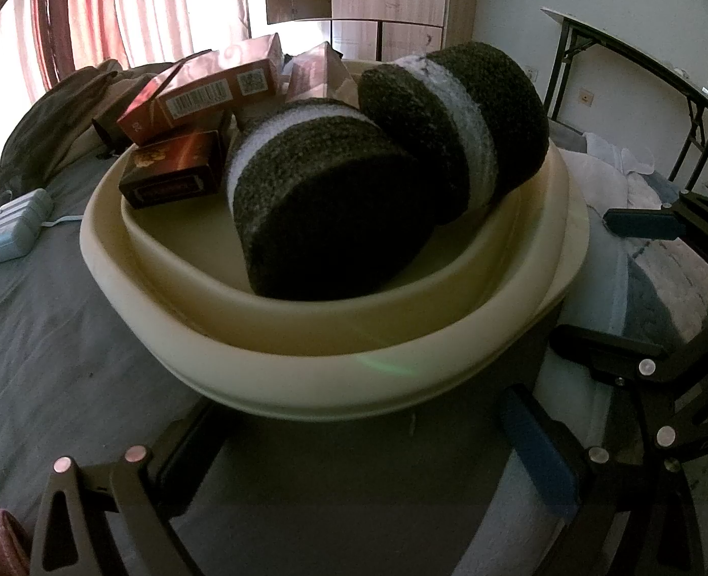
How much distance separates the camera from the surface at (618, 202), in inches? 6.4 in.
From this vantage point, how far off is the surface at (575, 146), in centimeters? 20.9 cm.
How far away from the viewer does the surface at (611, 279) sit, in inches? 4.9 in.
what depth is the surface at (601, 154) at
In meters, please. 0.200 m.
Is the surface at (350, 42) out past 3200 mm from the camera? No.
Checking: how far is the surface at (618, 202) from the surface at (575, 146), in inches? 3.3 in.
